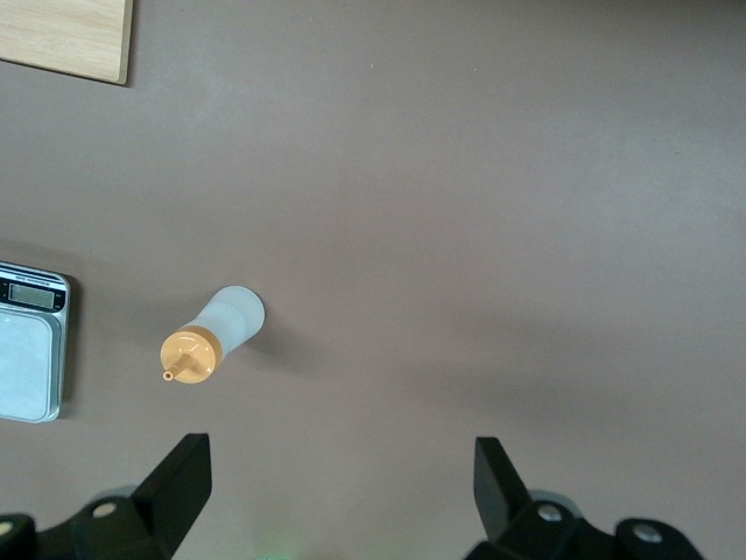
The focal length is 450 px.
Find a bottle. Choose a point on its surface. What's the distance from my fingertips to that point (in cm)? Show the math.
Where the fingertips would meet: pixel (346, 446), depth ≈ 16.4 cm
Bottle: pixel (192, 352), depth ≈ 42.2 cm
Ahead = object depth - fingertip depth = 42.2 - 16.4 = 25.8 cm
Right of the fingertips ≈ -16.1 cm
Down from the fingertips ≈ 0.7 cm
Total distance = √(ahead² + right² + down²) = √(25.8² + (-16.1)² + 0.7²) = 30.4 cm
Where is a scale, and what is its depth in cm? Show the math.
Position in the image: (35, 296)
Opposite edges: (34, 270), (34, 421)
Apparent span = 421 - 270 = 151 px
True span ≈ 19.6 cm
Distance = focal length · true span / apparent span = 450 · 19.6 / 151 = 58.4 cm
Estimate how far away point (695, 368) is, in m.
0.59
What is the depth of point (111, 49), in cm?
50.7
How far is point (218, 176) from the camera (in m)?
0.55
